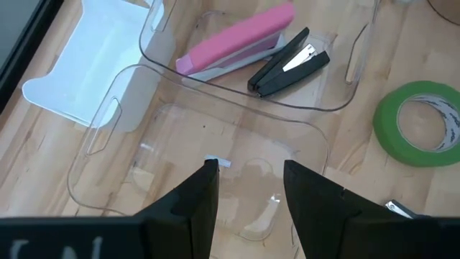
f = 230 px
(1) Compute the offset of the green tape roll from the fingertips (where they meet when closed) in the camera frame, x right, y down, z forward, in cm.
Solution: 27.6, -7.3, 21.4
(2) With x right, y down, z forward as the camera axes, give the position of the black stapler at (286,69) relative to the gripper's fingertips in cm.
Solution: 7.4, -11.6, 25.0
